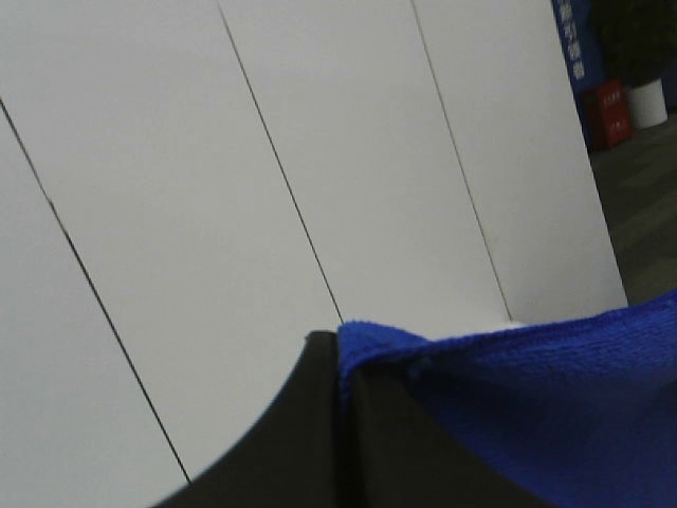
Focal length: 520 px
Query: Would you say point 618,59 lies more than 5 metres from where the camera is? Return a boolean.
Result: False
